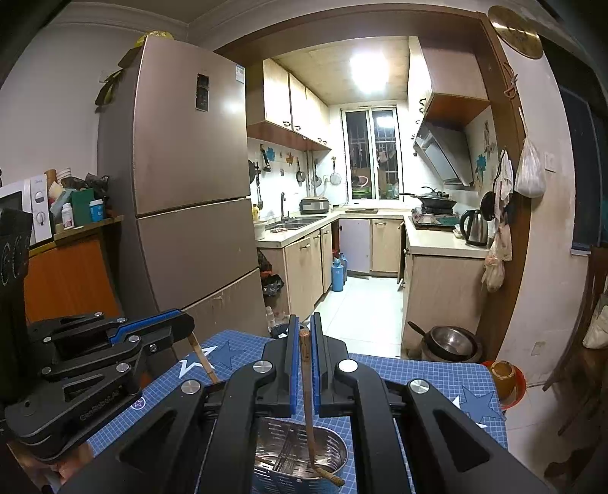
What's the distance from my viewpoint to the surface at [424, 343]?
Answer: 1.13 m
camera to the surface at [388, 268] distance pls
Answer: 2.73 m
How far is the surface at [440, 162] to the surface at [286, 140]?
Answer: 1.55 m
For this image, determine the depth of the surface at [385, 398].
Answer: 0.06 m
Camera distance of the surface at [286, 140]?
Answer: 2.23 m
How far is the surface at [321, 180] from me, looking through this camera?
Answer: 3.14 m
Please tell me the depth of the surface at [440, 162] as seen from the camera.
Answer: 1.77 m
How far are the surface at [424, 343] and the surface at [385, 398] from each other?
Answer: 1.32 m
